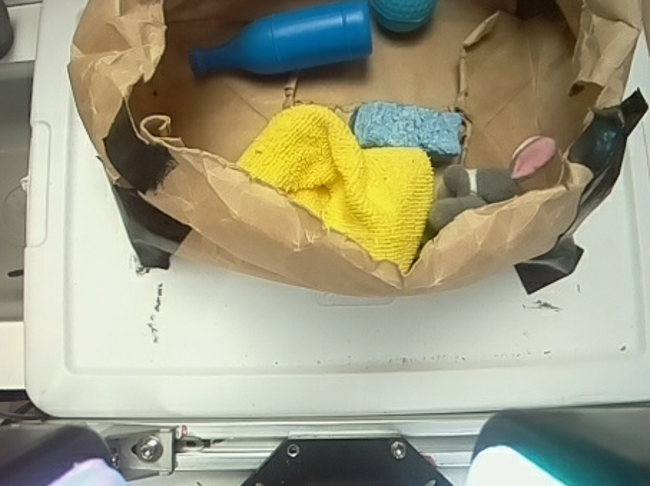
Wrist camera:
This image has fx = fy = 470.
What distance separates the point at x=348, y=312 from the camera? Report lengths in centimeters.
28.4 cm
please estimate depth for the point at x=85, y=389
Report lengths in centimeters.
26.7 cm
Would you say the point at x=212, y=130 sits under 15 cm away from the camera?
no
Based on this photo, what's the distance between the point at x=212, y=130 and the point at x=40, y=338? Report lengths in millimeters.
168 mm
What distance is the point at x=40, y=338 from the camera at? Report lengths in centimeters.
27.1 cm
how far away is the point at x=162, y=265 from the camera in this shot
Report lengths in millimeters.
280 mm
